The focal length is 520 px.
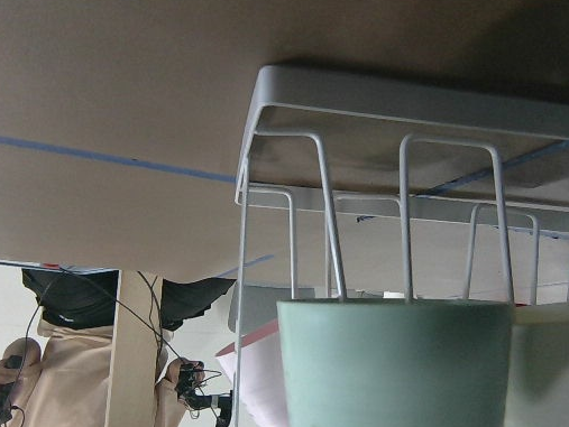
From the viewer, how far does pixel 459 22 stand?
0.511 feet

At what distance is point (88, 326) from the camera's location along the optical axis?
160.0cm

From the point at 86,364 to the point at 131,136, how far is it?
1.540 m

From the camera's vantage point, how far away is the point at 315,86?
0.596 feet

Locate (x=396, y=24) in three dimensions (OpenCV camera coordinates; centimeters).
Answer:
(3.4, -5.7, 15.8)

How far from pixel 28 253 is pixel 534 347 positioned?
52.9cm

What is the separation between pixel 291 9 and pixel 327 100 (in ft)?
0.118

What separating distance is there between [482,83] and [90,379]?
165.2 centimetres

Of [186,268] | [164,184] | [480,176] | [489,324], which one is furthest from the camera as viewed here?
[186,268]

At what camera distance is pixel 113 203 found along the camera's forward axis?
361mm

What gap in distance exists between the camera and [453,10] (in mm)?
150

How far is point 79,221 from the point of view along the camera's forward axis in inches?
16.36

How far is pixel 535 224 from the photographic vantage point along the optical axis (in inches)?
12.08

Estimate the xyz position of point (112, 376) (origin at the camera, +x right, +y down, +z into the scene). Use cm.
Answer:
(-39.8, 37.8, 121.7)

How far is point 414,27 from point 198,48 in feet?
0.229

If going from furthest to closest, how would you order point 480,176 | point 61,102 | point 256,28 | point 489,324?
1. point 480,176
2. point 61,102
3. point 256,28
4. point 489,324

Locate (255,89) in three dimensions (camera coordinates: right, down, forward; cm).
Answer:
(-1.1, -4.6, 19.4)

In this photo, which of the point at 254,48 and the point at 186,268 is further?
the point at 186,268

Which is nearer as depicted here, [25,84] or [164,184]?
[25,84]

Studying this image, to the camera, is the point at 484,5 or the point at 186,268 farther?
the point at 186,268

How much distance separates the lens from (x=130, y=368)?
1230 millimetres

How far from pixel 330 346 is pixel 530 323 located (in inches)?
3.02

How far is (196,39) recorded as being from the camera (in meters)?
0.171
